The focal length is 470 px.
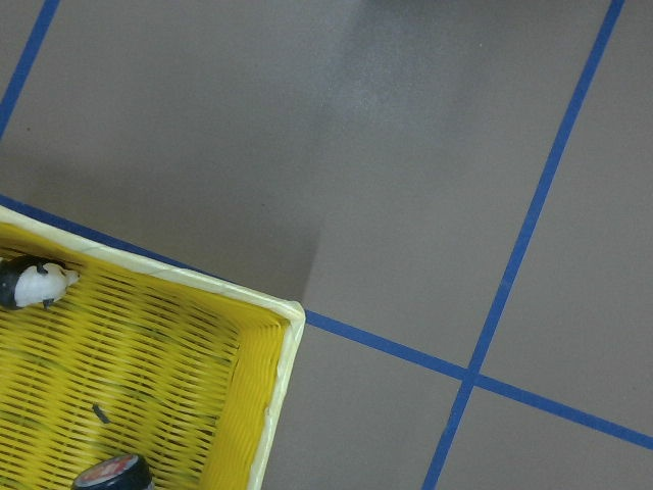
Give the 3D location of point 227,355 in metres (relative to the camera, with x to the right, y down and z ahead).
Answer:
(-0.072, 0.081, 0.340)

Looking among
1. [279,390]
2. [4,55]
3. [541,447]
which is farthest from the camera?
[541,447]

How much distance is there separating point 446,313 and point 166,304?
0.695 ft

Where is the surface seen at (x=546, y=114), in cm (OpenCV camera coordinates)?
(17.5, -10.3, 37.5)

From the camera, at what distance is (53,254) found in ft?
1.055

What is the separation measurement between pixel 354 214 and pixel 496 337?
0.488ft

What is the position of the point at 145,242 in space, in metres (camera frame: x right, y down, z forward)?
(-0.135, -0.001, 0.351)

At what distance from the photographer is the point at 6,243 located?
0.329m

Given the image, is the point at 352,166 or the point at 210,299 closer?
the point at 210,299

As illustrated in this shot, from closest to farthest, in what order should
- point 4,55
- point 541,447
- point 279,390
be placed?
point 279,390, point 4,55, point 541,447

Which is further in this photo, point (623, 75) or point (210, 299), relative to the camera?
point (623, 75)

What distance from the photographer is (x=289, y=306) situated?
0.282 metres

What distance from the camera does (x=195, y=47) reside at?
35.3 centimetres

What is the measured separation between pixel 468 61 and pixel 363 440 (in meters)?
0.307

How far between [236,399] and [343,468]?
0.347ft

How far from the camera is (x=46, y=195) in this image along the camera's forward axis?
345 mm

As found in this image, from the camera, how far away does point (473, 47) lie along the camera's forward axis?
0.370 m

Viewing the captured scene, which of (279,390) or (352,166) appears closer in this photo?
(279,390)

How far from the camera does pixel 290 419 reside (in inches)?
14.11

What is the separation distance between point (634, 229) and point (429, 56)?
0.713 ft

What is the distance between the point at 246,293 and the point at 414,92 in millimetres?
207

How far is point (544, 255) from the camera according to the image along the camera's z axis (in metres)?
0.376

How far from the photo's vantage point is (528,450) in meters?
0.375
